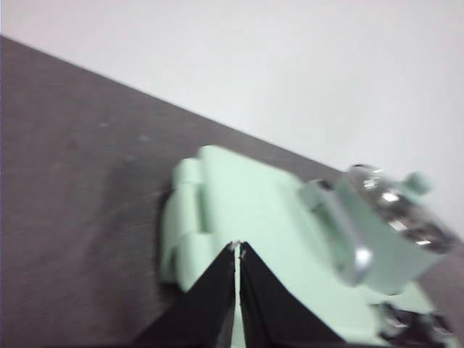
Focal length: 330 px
> Relative to the gripper, how far over to the left or right is the small mint-green steamer seen at (391, 246)?
175 millimeters to the right
> What advance is still needed to bring the fingertips level with the small mint-green steamer seen at (391, 246)?
219 millimeters
> Along the gripper's pointing direction, would the flat hinged grill cover seen at (239, 210) lie beyond a 100 millimeters advance?
yes
